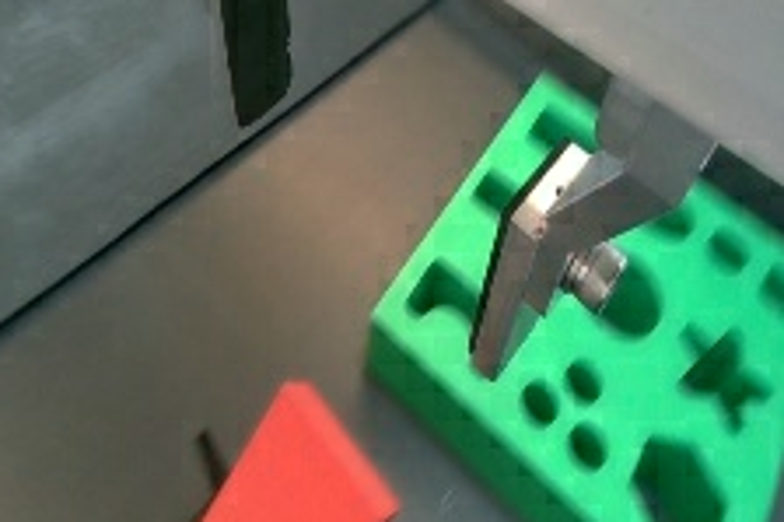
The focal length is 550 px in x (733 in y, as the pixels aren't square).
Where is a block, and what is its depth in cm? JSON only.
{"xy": [645, 439], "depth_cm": 31.8}
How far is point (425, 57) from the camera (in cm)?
52.0
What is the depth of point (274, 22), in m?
0.152
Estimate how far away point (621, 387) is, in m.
0.331
